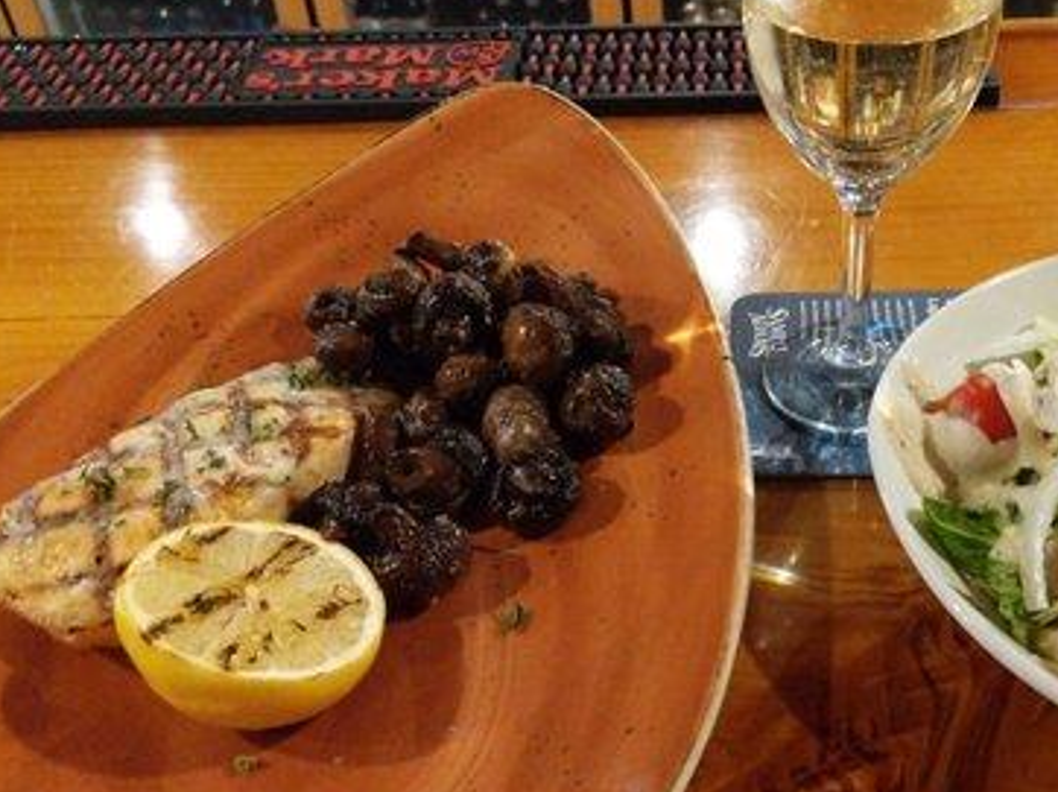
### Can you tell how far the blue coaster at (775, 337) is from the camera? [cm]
57.8 cm

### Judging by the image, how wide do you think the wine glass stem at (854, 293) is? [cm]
0.8 cm

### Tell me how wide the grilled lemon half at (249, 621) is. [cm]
6.2 cm

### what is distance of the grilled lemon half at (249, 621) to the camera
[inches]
16.8 in

